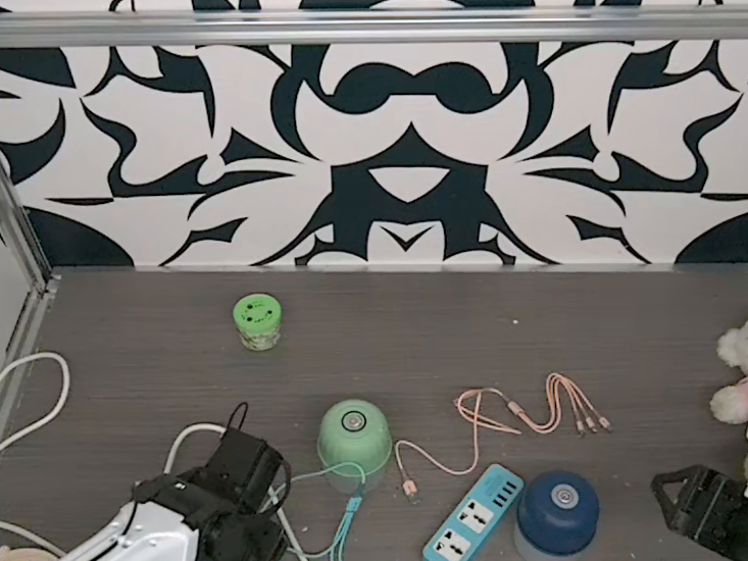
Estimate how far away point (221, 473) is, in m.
0.702
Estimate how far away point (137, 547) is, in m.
0.560
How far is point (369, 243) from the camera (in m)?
1.226
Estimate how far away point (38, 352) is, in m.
1.124
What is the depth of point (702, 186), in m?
1.151
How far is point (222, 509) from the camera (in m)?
0.632
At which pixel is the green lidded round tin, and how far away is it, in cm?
(258, 318), 109.9 cm
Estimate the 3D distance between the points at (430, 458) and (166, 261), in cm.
56.0
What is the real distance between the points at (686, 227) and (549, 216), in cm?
21.9
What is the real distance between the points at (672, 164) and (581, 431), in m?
0.424
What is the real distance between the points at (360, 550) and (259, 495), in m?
0.240
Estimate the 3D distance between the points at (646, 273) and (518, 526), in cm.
55.5
